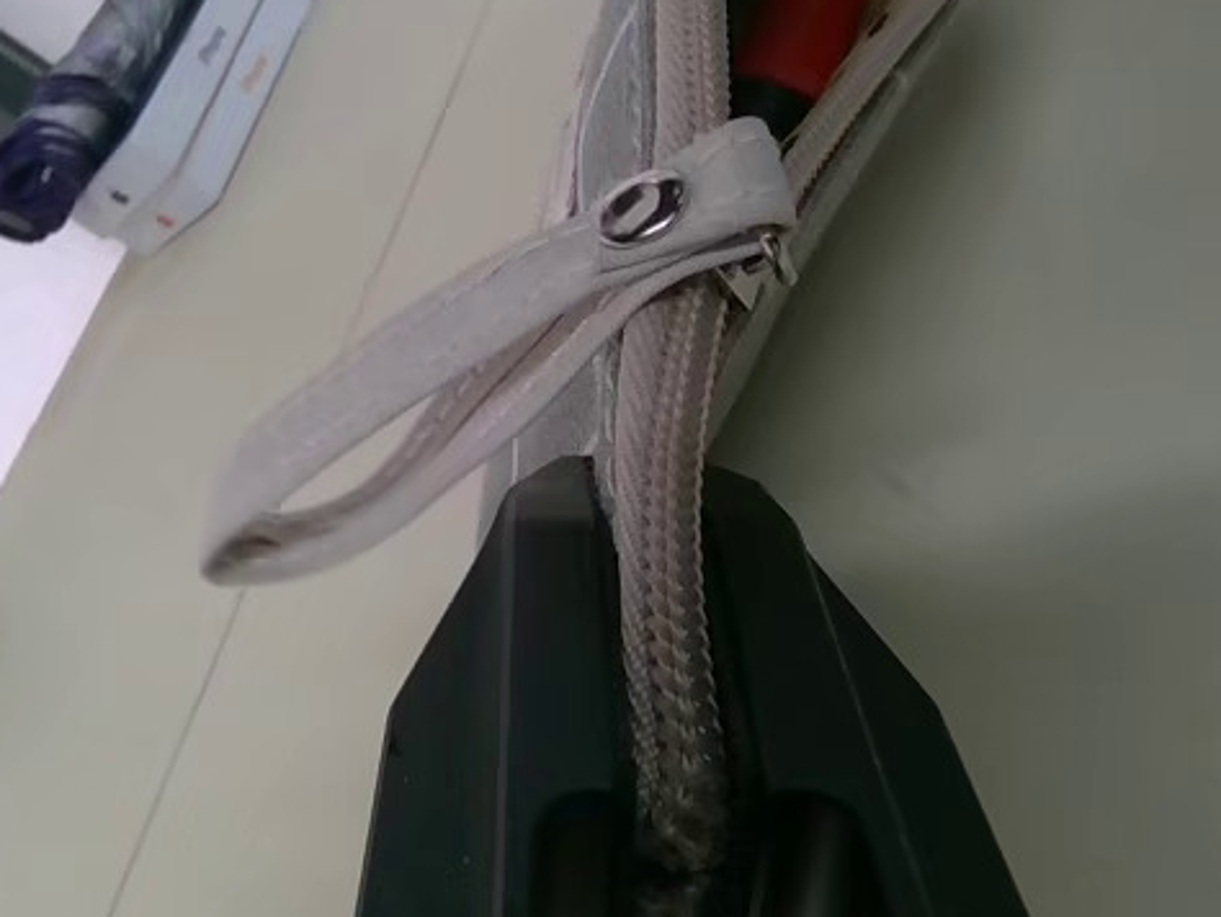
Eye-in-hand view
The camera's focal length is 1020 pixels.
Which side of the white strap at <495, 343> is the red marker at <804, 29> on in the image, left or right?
Right
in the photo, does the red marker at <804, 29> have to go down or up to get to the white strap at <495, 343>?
Down
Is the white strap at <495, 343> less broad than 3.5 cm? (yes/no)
Yes
